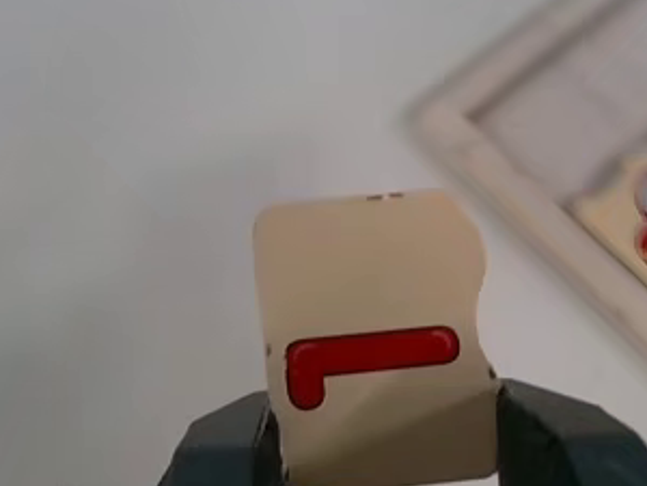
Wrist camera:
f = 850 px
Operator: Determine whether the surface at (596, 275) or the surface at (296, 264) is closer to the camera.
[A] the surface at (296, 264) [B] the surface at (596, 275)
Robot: [A] the surface at (296, 264)
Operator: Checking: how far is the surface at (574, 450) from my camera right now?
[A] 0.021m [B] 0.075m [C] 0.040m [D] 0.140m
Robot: [B] 0.075m
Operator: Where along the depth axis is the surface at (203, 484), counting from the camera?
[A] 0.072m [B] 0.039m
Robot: [A] 0.072m
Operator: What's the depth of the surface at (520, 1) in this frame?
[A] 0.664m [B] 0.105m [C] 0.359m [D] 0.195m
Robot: [D] 0.195m
